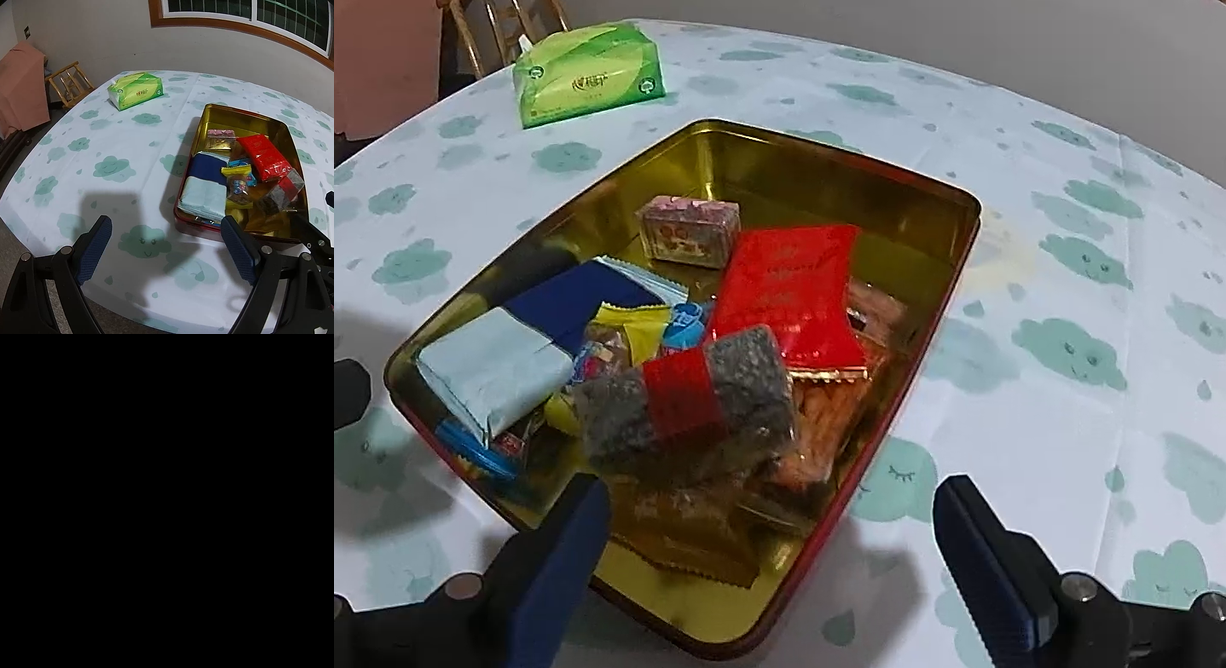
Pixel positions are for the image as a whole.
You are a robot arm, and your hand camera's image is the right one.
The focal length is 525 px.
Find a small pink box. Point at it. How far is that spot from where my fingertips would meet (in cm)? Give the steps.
Where the fingertips would meet: pixel (773, 481), depth ≈ 12.9 cm
Small pink box: pixel (689, 228), depth ≈ 26.1 cm
Ahead = object depth − fingertip depth = 26.1 − 12.9 = 13.2 cm
Right of the fingertips ≈ -4.2 cm
Down from the fingertips ≈ -9.2 cm
Distance = √(ahead² + right² + down²) = √(13.2² + (-4.2)² + (-9.2)²) = 16.6 cm
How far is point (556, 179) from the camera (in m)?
0.349
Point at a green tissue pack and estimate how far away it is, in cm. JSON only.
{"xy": [587, 76], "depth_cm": 40.1}
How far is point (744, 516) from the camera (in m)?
0.161
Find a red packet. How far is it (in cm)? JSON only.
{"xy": [788, 293], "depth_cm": 20.0}
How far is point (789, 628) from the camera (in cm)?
16.0
